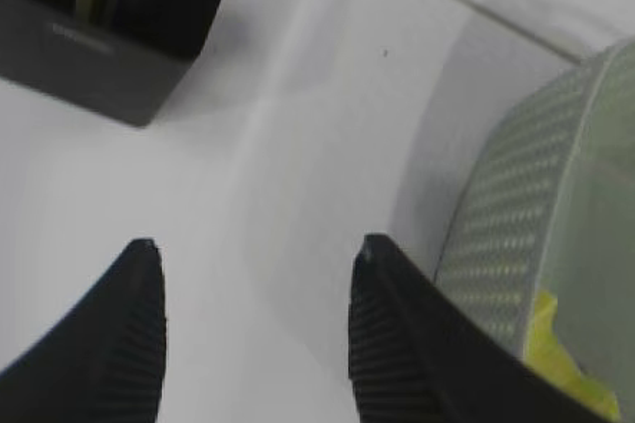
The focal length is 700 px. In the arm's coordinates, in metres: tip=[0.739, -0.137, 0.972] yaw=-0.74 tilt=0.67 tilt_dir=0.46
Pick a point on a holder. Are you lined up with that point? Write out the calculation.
Holder: pixel (118, 69)
Going straight down, the gripper lands at: (127, 254)
Gap right in the picture ~ -0.013 m
Gap up in the picture ~ 0.061 m
Picture right, in the arm's axes = (cos(yaw), sin(yaw)) = (cos(-0.74), sin(-0.74)) = (0.738, -0.674)
Picture up, in the arm's axes = (-sin(yaw), cos(yaw)) = (0.674, 0.738)
Move = gap right * picture right + gap up * picture up = -0.013 * (0.738, -0.674) + 0.061 * (0.674, 0.738) = (0.032, 0.054) m
New position = tip + move = (0.739, -0.137) + (0.032, 0.054) = (0.771, -0.083) m
Distance to move = sqrt(0.032**2 + 0.054**2) = 0.063 m
Lined up (within 0.02 m)? 0.063 >= 0.02, so no
